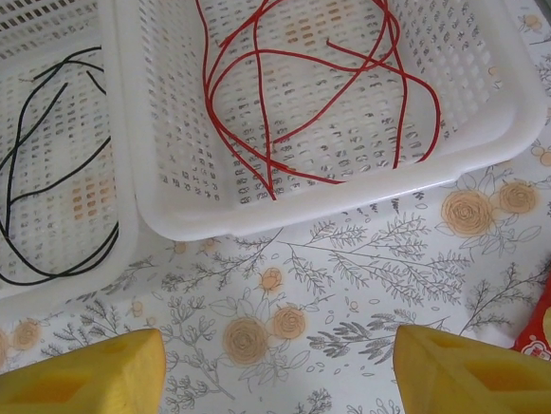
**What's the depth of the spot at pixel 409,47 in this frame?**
33.6 centimetres.

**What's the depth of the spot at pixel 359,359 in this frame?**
29.6 centimetres.

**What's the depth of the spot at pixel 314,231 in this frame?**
32.8 centimetres.

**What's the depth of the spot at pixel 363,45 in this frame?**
35.8 centimetres.

